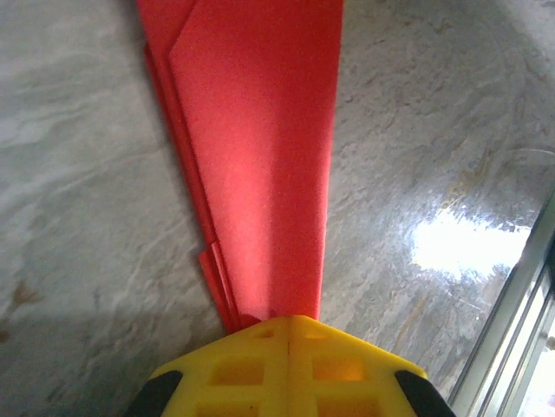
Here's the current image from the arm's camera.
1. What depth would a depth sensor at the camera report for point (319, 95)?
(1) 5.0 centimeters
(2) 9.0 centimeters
(2)
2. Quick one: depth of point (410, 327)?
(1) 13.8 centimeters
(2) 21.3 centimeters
(1)
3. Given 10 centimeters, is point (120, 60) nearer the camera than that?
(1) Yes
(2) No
(1)
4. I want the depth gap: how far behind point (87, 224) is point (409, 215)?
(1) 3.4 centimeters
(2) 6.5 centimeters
(2)
